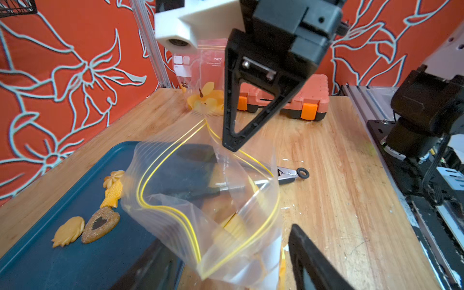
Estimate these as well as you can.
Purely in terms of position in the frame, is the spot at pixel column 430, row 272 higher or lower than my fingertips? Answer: The spot at pixel column 430, row 272 is lower in the frame.
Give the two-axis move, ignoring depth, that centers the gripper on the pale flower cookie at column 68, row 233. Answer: To line the gripper up with the pale flower cookie at column 68, row 233, it should move 9.9 inches left and 5.5 inches down.
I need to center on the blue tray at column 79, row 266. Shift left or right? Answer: To line up with the blue tray, the gripper must shift left.
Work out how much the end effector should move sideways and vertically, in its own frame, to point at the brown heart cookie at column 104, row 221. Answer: To line the gripper up with the brown heart cookie at column 104, row 221 in its own frame, it should move 8.2 inches left and 5.4 inches down.
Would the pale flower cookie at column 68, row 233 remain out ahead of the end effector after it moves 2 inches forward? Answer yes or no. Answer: yes
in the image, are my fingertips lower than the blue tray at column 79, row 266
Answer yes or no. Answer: No.
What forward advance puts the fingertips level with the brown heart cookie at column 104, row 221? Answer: Measured along the approach axis, the fingertips are short of the brown heart cookie at column 104, row 221 by 4.5 inches.
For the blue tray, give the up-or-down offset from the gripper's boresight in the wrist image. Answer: Viewed through the wrist-mounted camera, the blue tray is displaced vertically from the gripper's boresight by 6.3 inches down.
